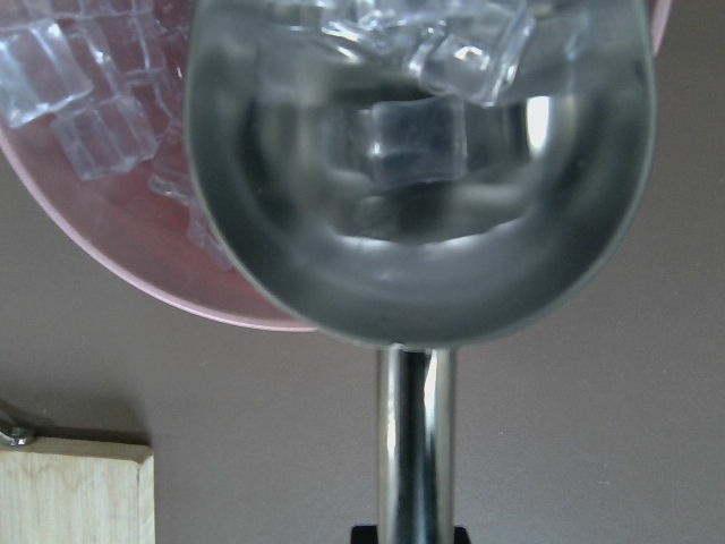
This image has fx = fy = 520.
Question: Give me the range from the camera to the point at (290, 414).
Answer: Roughly 26.5 centimetres from the viewpoint.

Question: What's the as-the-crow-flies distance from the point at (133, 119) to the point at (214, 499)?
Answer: Close to 19.4 centimetres.

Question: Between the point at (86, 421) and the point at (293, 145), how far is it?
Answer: ~21.9 centimetres

